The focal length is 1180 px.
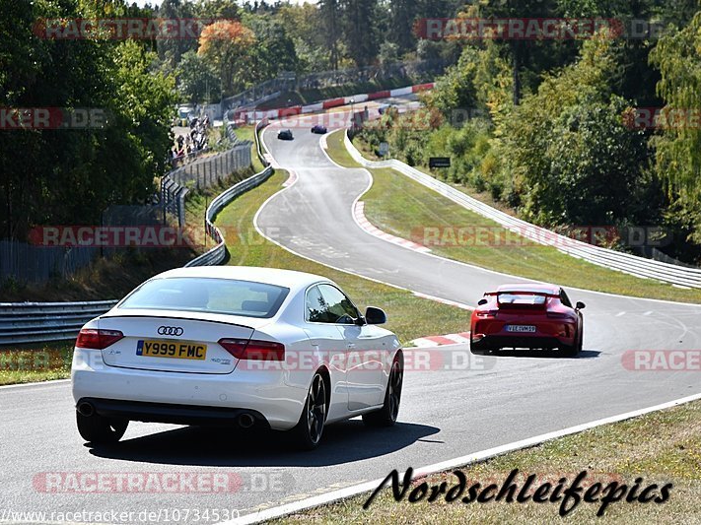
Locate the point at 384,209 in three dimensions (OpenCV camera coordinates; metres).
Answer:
(1.93, -3.06, 67.99)

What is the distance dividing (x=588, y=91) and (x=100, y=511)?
6595 centimetres

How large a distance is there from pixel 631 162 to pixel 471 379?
49270 millimetres

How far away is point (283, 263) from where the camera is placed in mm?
48833

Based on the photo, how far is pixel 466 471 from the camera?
28.3 feet

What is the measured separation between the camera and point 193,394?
8.99 meters

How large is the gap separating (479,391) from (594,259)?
38.6 metres

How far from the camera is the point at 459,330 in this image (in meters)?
28.8

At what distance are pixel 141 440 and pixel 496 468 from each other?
310 centimetres

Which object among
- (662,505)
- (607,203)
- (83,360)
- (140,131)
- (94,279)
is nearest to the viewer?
(662,505)

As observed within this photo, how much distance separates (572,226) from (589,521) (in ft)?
190

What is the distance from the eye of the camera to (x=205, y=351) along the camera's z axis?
358 inches

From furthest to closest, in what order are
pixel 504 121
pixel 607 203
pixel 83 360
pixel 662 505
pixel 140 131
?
pixel 504 121 → pixel 607 203 → pixel 140 131 → pixel 83 360 → pixel 662 505

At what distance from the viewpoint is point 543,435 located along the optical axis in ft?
34.7

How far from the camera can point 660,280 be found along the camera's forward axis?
47.7m

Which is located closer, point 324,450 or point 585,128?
point 324,450

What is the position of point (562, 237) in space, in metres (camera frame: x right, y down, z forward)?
(10.09, -1.17, 56.24)

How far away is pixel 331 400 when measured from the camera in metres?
10.2

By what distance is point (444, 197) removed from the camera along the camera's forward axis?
7246cm

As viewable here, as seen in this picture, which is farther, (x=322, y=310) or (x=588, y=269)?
(x=588, y=269)

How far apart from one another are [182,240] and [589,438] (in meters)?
40.2

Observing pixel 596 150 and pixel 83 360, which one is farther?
pixel 596 150

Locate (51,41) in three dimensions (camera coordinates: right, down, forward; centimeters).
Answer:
(-727, -538, 2885)
